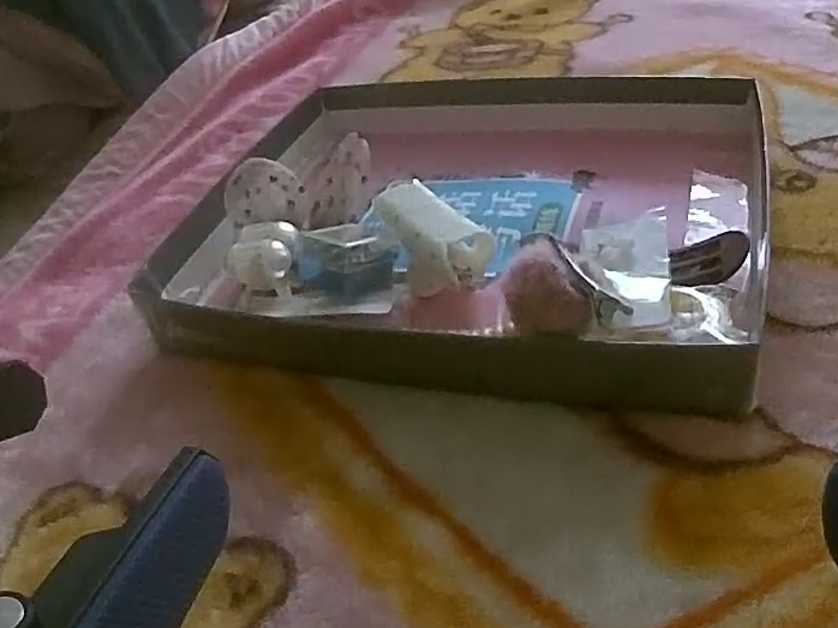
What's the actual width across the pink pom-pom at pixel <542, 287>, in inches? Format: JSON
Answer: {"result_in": 1.2}
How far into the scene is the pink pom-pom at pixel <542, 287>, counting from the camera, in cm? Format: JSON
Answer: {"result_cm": 27.0}
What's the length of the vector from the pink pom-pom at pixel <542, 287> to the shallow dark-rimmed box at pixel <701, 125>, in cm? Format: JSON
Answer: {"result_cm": 22.0}
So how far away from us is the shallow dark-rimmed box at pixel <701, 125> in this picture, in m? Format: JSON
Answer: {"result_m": 0.442}
